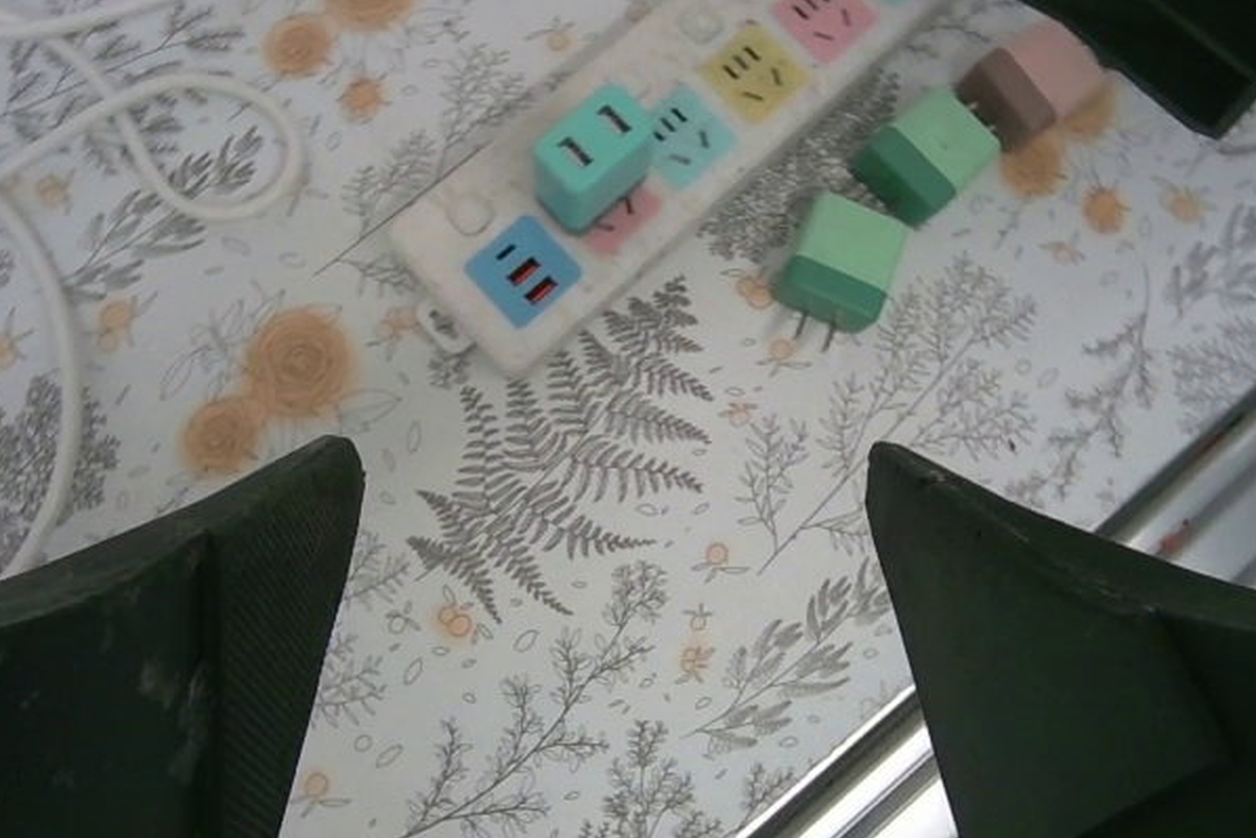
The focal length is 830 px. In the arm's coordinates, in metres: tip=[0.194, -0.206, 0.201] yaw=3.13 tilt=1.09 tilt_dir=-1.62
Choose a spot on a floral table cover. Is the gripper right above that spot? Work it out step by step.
Floral table cover: at (618, 622)
Going straight down, the gripper lands at: (584, 500)
Gap right in the picture ≈ 0.014 m
Gap up in the picture ≈ -0.048 m
Picture right, in the arm's axes = (cos(yaw), sin(yaw)) = (cos(3.13), sin(3.13)) = (-1.000, 0.012)
Picture up, in the arm's axes = (-sin(yaw), cos(yaw)) = (-0.012, -1.000)
Move = gap right · picture right + gap up · picture up = 0.014 · (-1.000, 0.012) + (-0.048) · (-0.012, -1.000) = (-0.013, 0.048) m
New position = tip + move = (0.194, -0.206) + (-0.013, 0.048) = (0.181, -0.158) m
Length of the move = √((-0.013)² + 0.048²) = 0.050 m
Lined up (within 0.02 m)? 0.050 ≥ 0.02, so no
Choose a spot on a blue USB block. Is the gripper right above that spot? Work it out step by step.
Blue USB block: at (595, 156)
Going straight down, the gripper lands at: (584, 500)
Gap right in the picture ≈ 0.001 m
Gap up in the picture ≈ 0.112 m
Picture right, in the arm's axes = (cos(yaw), sin(yaw)) = (cos(3.13), sin(3.13)) = (-1.000, 0.012)
Picture up, in the arm's axes = (-sin(yaw), cos(yaw)) = (-0.012, -1.000)
Move = gap right · picture right + gap up · picture up = 0.001 · (-1.000, 0.012) + 0.112 · (-0.012, -1.000) = (-0.002, -0.112) m
New position = tip + move = (0.194, -0.206) + (-0.002, -0.112) = (0.192, -0.318) m
Length of the move = √((-0.002)² + (-0.112)²) = 0.112 m
Lined up (within 0.02 m)? 0.112 ≥ 0.02, so no
